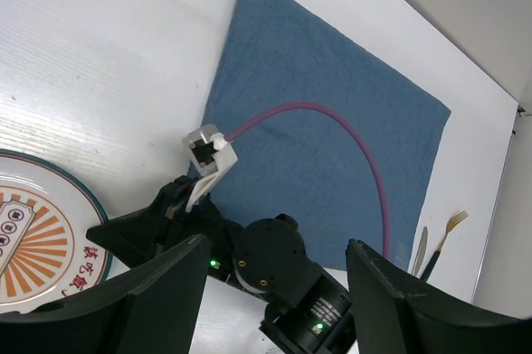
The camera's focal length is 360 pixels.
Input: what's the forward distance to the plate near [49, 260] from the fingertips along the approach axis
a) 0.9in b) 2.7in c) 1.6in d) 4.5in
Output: d) 4.5in
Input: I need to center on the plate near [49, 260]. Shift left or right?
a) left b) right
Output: a) left
